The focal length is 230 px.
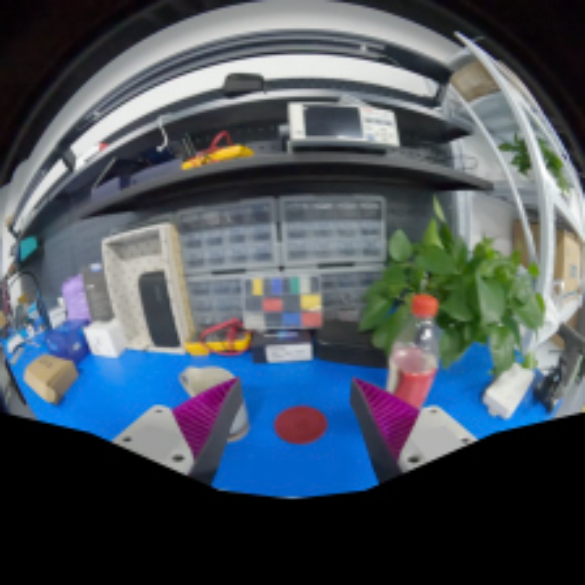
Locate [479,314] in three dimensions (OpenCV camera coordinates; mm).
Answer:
(322, 41, 295)

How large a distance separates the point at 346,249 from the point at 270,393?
0.398 meters

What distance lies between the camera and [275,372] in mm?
497

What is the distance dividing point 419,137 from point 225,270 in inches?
32.87

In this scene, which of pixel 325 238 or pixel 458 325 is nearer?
pixel 458 325

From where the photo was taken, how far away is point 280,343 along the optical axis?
0.524m

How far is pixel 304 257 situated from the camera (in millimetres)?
588

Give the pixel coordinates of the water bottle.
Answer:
[416, 356]

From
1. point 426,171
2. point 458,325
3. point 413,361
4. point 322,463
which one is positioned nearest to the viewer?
point 413,361

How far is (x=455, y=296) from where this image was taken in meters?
0.280

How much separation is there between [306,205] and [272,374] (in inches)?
16.39

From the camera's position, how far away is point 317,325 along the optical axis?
0.566 meters

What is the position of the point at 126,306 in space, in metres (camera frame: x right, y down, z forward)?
(-0.544, 0.051, 0.593)

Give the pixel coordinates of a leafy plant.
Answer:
(458, 275)

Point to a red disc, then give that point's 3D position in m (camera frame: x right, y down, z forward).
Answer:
[301, 421], at (0.013, 0.223, 0.344)

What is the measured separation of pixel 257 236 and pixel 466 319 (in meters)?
0.506

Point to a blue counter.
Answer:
(118, 419)

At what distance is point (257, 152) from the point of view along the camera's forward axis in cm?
67.5

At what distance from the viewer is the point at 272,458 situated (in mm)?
272

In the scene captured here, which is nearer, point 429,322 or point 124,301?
point 429,322

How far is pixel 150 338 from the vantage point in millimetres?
621
